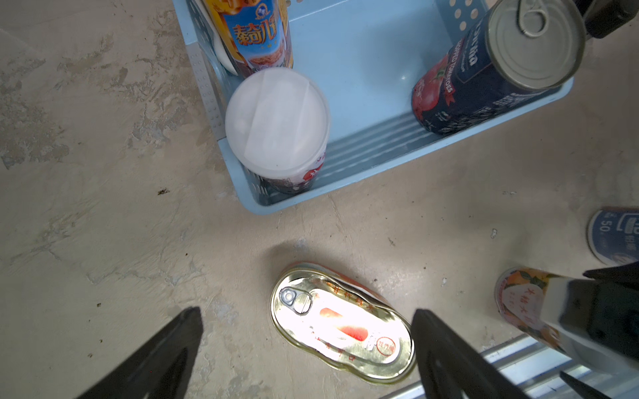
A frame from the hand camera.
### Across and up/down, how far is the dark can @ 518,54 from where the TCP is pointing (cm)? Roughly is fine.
right by 14 cm; up by 10 cm

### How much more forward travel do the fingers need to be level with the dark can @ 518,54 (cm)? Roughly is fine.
about 12 cm

